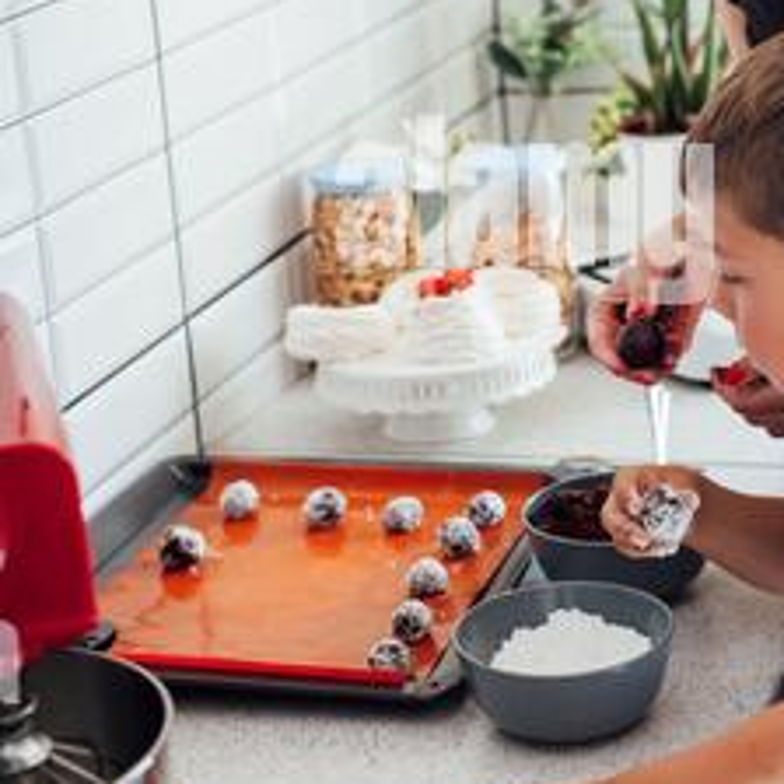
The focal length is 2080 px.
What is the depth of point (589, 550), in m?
1.562
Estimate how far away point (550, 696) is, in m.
1.417
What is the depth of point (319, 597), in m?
1.639
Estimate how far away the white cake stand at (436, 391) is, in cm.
192.5
